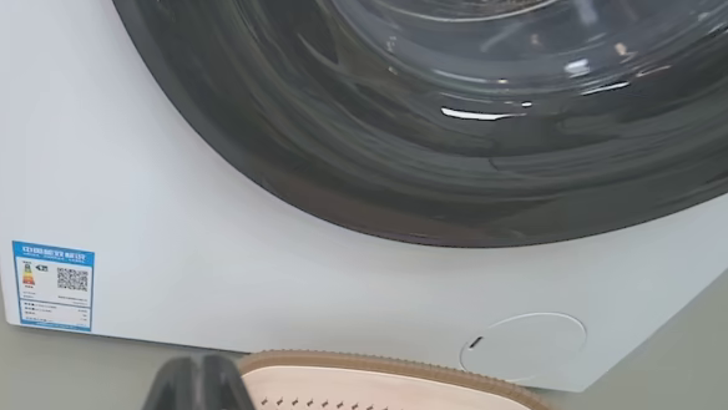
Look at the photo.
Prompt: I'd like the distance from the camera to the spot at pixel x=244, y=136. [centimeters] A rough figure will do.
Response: around 39 centimeters

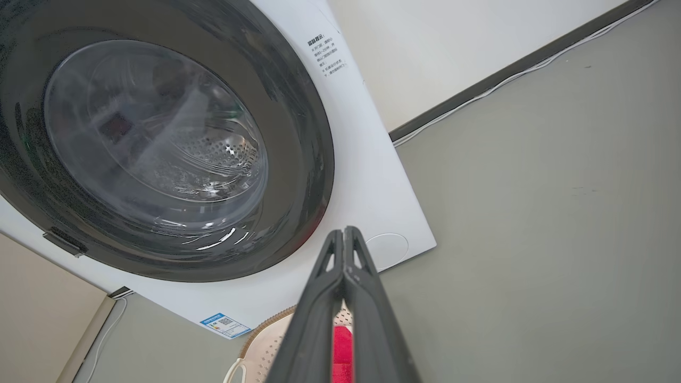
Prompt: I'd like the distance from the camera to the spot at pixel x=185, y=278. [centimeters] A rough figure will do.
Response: around 48 centimeters

